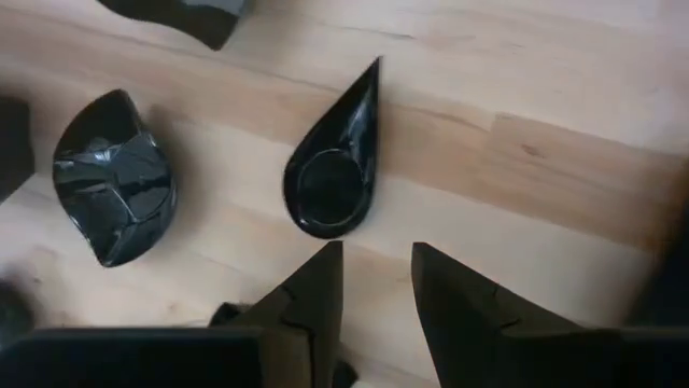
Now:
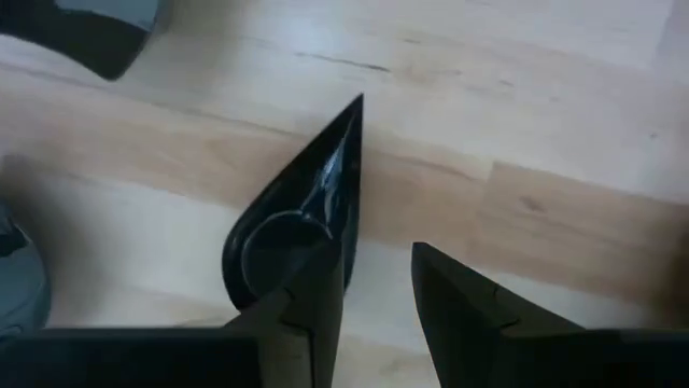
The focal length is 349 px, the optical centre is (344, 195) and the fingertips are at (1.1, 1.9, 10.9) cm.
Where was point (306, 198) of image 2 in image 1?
[339, 140]
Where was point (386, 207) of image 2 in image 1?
[404, 148]
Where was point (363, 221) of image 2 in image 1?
[383, 159]
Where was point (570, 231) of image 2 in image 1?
[564, 175]
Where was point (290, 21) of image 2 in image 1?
[338, 2]
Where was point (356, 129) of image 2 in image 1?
[375, 86]
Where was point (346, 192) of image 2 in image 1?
[369, 133]
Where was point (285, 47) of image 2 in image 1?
[334, 23]
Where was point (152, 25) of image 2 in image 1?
[241, 9]
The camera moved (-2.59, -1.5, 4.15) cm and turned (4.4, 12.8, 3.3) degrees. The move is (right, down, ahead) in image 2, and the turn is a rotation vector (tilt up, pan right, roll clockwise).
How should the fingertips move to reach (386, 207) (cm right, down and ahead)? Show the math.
In image 1: (404, 148)
Lens distortion: small
Corrected for the turn = (404, 148) rotated by (-4.4, -12.8, -3.3) degrees = (323, 174)
Parallax in x = 323 - 386 = -63 px
Pixels from centre = 323 - 344 = -21 px
Depth = (focal length × move right - pixels from centre × move ahead) / parallax = (349 × (-2.59) - (-21) × 4.15) / (-63) = (-903.91 - (-87.15)) / (-63) = -816.76 / (-63) = 13.0 cm
Right of the camera = (x - centre x) × depth / focal length = (386 - 344) × 13.0 / 349 = 1.6 cm
Down from the camera = (y - centre y) × depth / focal length = (207 - 195) × 13.0 / 349 = 0.4 cm
Offset = (right, down, depth) - fingertips = (1.6, 0.4, 13.0) - (1.1, 1.9, 10.9) = (0.5, -1.5, 2.1) cm
Would closing now pinch that exact spot? no
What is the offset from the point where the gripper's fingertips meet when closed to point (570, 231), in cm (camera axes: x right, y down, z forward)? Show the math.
In image 1: (564, 175)
Lens distortion: small
Corrected for the turn = (564, 175) rotated by (-4.4, -12.8, -3.3) degrees = (466, 193)
Parallax in x = 466 - 570 = -104 px
Pixels from centre = 466 - 344 = 122 px
Depth = (focal length × move right - pixels from centre × move ahead) / parallax = (349 × (-2.59) - 122 × 4.15) / (-104) = (-903.91 - 506.3) / (-104) = -1410.21 / (-104) = 13.6 cm
Right of the camera = (x - centre x) × depth / focal length = (570 - 344) × 13.6 / 349 = 8.8 cm
Down from the camera = (y - centre y) × depth / focal length = (231 - 195) × 13.6 / 349 = 1.4 cm
Offset = (right, down, depth) - fingertips = (8.8, 1.4, 13.6) - (1.1, 1.9, 10.9) = (7.7, -0.5, 2.7) cm
Would closing now pinch that exact spot? no
